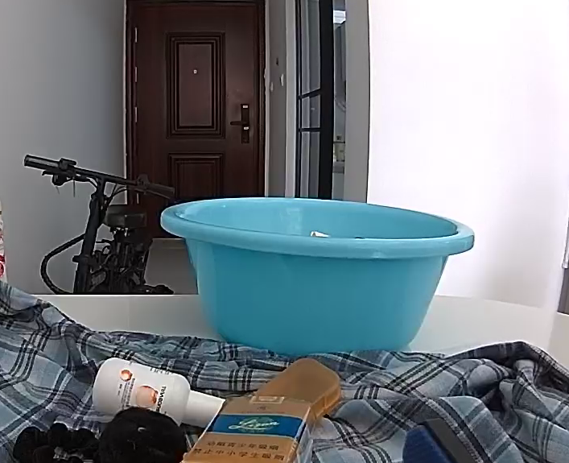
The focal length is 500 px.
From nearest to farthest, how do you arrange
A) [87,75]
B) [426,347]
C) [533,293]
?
1. [426,347]
2. [533,293]
3. [87,75]

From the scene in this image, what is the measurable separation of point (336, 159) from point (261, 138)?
1.724 metres

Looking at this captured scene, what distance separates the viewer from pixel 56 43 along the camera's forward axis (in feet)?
6.695

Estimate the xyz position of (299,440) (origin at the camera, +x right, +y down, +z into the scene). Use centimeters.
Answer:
(1.0, 10.7, 23.9)

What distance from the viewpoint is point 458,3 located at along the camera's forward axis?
161.6 centimetres

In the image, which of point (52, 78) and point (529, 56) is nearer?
point (529, 56)

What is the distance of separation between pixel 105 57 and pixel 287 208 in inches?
120.90

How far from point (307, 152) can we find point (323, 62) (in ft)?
2.244

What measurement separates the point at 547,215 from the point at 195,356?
1.849m

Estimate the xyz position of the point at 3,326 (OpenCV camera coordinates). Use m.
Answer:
(-0.252, 0.083, 0.389)

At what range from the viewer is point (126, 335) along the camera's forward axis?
1.441 feet

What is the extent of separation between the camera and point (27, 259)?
1.756 meters

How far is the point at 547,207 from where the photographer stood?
181.9 centimetres

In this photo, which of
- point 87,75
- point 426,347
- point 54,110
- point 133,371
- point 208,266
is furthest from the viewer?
point 87,75

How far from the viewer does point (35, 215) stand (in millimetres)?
1859

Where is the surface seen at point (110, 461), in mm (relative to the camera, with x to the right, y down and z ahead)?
(-84, 115, 216)

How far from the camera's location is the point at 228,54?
409.8 centimetres

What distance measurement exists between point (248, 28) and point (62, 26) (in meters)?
2.246

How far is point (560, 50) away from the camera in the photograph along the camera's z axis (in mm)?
1694

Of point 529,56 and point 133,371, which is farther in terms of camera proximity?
point 529,56

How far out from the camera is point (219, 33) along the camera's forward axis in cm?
405.5

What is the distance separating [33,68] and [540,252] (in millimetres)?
2188

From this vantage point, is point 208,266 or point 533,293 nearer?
point 208,266
